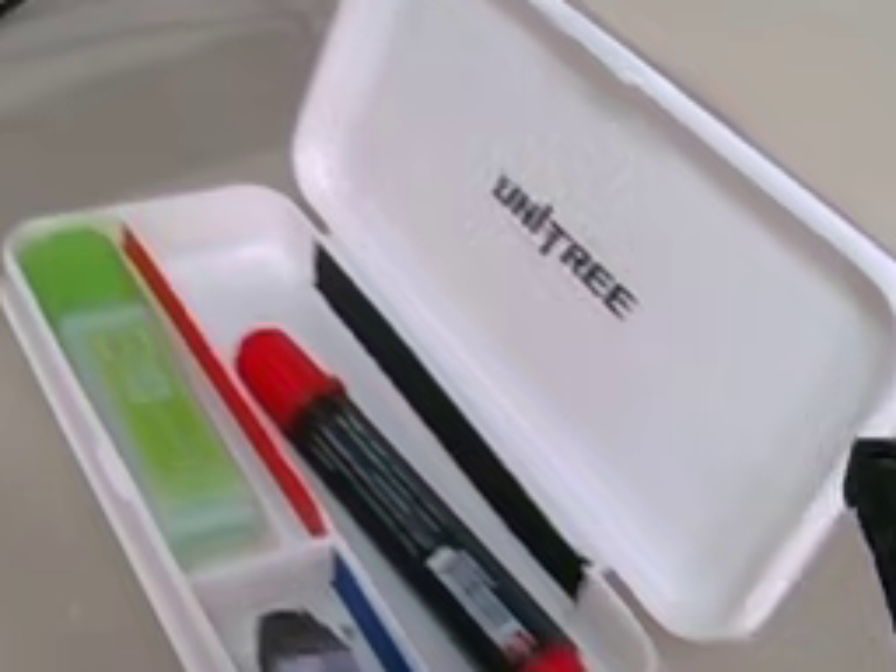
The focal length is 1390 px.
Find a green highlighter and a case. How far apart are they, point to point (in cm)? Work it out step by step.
Green highlighter: pixel (99, 309), depth ≈ 35.9 cm
Case: pixel (659, 334), depth ≈ 30.0 cm
Difference in the image plane ≈ 12.9 cm
Depth difference = 35.9 - 30.0 = 5.9 cm
Total distance = sqrt(difference in the image plane^2 + depth difference^2) = sqrt(12.9^2 + 5.9^2) = 14.2 cm
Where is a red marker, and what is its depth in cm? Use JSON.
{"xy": [463, 586], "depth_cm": 30.1}
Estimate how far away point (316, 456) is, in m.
0.33
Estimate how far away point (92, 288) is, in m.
0.36
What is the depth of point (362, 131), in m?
0.39
